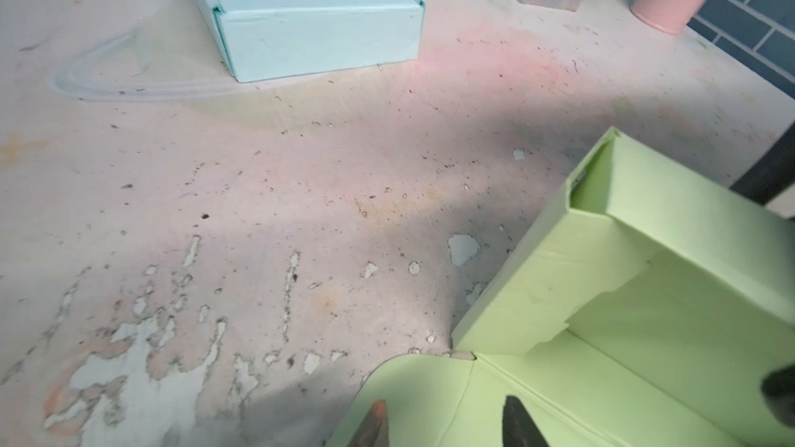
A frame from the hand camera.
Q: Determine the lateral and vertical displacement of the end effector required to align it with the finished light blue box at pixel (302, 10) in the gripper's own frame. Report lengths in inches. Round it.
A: You'd move 4 inches to the left and 4 inches up.
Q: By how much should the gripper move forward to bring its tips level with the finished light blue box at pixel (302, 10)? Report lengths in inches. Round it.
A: Still 8 inches.
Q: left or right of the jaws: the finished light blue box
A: Looks like left.
